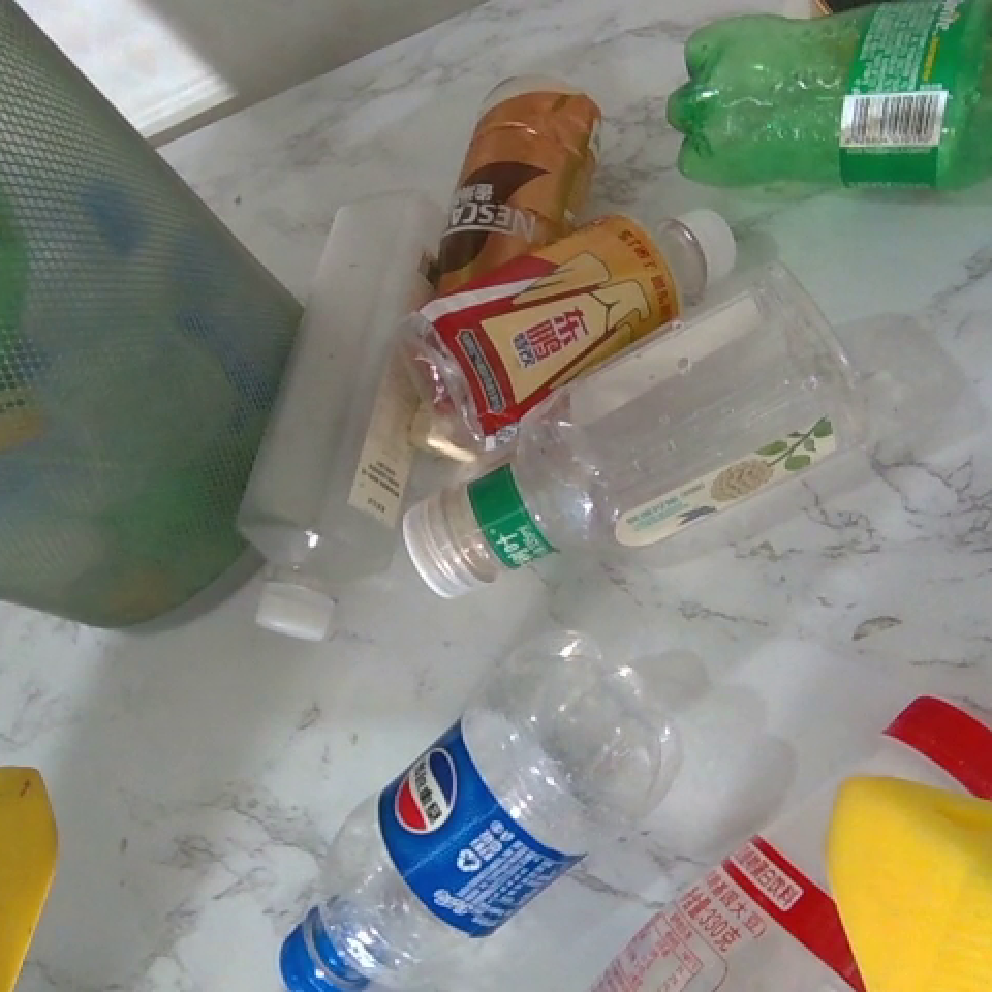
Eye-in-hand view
With pixel x increasing to the right, is the image centre's x minus the slim white bottle near column 327, row 484's x-coordinate negative or positive?
Positive

With x counting up from the image's left edge, would assigning the Pepsi bottle near column 563, row 753's x to the slim white bottle near column 327, row 484 by mistake give an x that is too small or too large?
Too large

